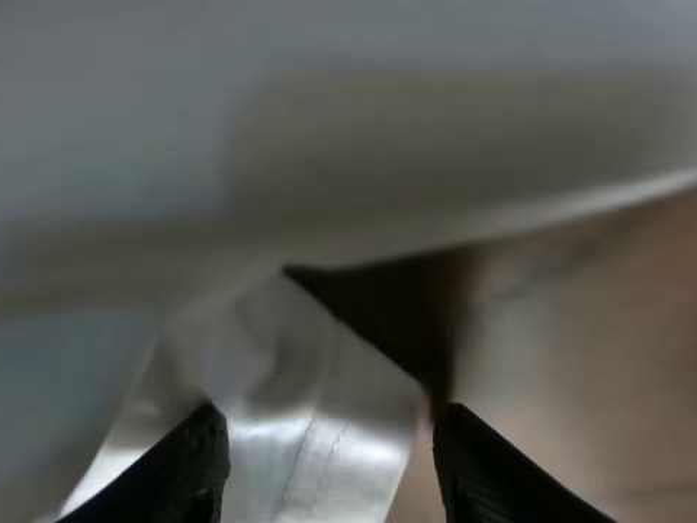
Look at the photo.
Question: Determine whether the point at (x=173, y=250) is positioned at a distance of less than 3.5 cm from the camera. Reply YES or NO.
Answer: NO

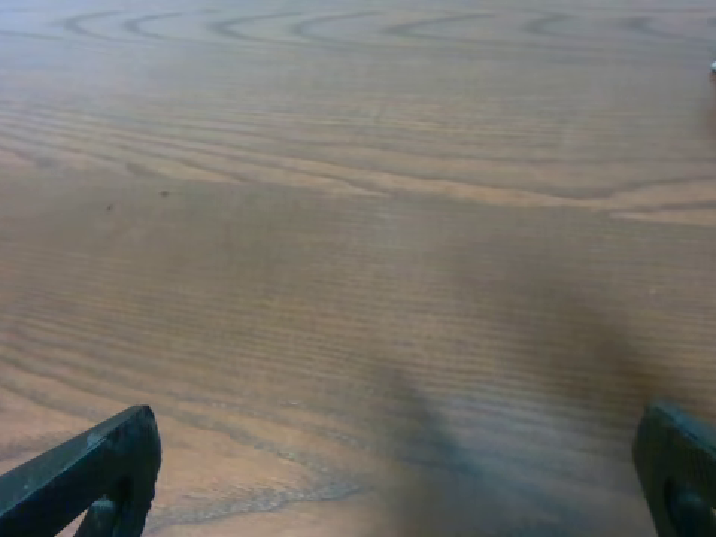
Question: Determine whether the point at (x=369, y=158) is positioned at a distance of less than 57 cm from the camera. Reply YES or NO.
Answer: YES

